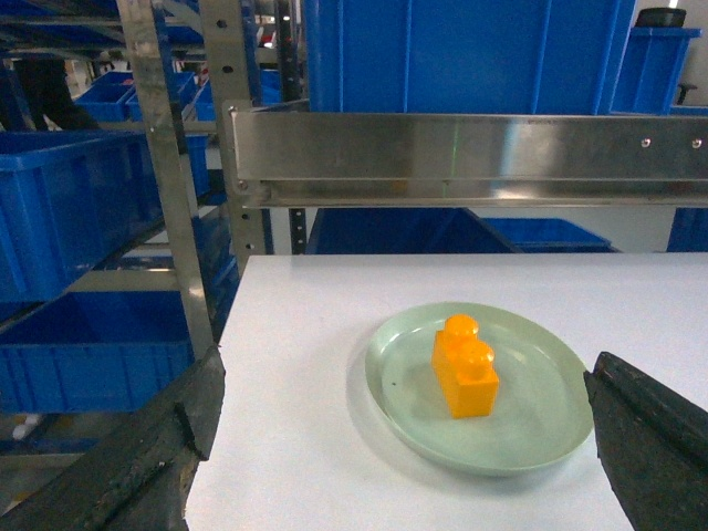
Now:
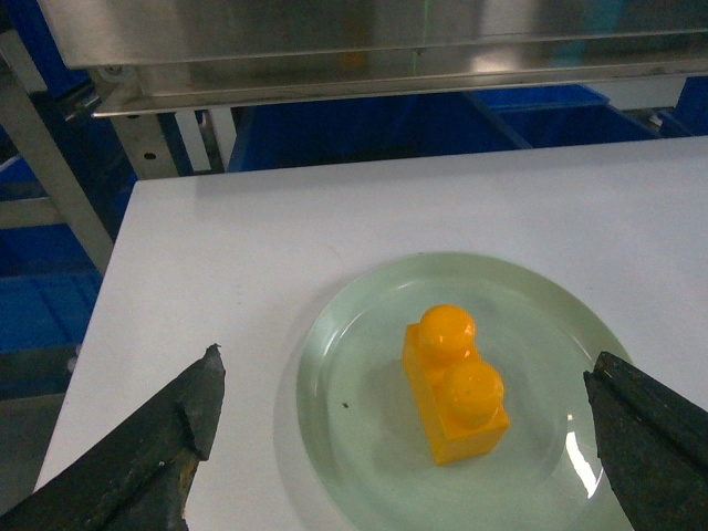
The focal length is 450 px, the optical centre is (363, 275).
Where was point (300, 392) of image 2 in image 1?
[366, 369]
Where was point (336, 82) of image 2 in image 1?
[394, 197]
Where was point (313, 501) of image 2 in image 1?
[373, 431]
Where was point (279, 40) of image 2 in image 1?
[363, 170]
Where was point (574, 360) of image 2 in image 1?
[547, 367]
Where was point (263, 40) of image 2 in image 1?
[353, 170]
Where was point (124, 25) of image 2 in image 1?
[275, 159]
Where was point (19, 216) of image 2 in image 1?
[148, 282]
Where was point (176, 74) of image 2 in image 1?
[295, 187]
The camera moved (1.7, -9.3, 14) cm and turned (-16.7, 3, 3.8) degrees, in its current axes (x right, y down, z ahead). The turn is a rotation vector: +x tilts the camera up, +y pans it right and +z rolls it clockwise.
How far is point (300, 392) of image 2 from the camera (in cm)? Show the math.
Same point in image 1: (366, 369)
Lens distortion: small
Without the rotation = (366, 369) rotated by (16.7, -3, -3.8) degrees = (344, 237)
Disparity in y = 237 - 392 = -155 px
Pixels from centre = 237 - 275 = -38 px
Depth = (focal length * move down - pixels from centre * move ahead) / disparity = (450 * (-9.3) - (-38) * 14) / (-155) = (-4185 - (-532)) / (-155) = -3653 / (-155) = 23.6 cm
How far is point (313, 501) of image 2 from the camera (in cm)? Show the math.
Same point in image 1: (373, 431)
Lens distortion: small
Without the rotation = (373, 431) rotated by (16.7, -3, -3.8) degrees = (355, 294)
Disparity in y = 294 - 501 = -207 px
Pixels from centre = 294 - 275 = 19 px
Depth = (focal length * move down - pixels from centre * move ahead) / disparity = (450 * (-9.3) - 19 * 14) / (-207) = (-4185 - 266) / (-207) = -4451 / (-207) = 21.5 cm
